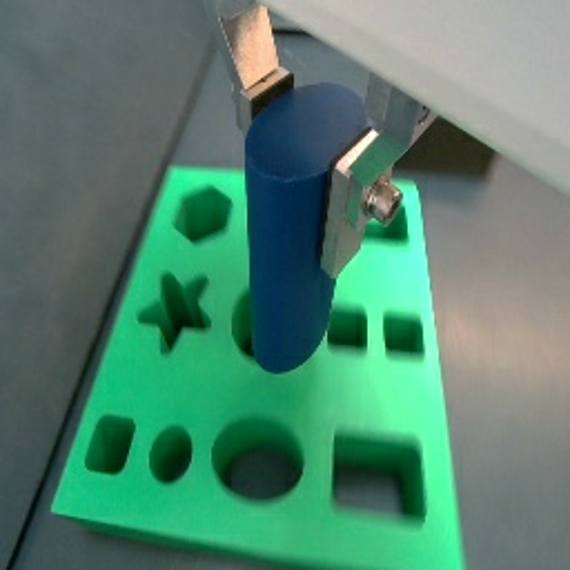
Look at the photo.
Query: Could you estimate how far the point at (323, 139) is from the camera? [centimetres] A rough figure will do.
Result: approximately 13 cm
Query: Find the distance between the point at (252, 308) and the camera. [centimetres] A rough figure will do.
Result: approximately 17 cm
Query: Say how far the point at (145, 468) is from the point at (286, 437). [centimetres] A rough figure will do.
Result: approximately 9 cm
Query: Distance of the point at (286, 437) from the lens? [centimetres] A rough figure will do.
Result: approximately 23 cm
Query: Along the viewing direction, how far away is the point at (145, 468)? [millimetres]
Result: approximately 210 mm
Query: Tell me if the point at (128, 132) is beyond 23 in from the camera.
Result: no
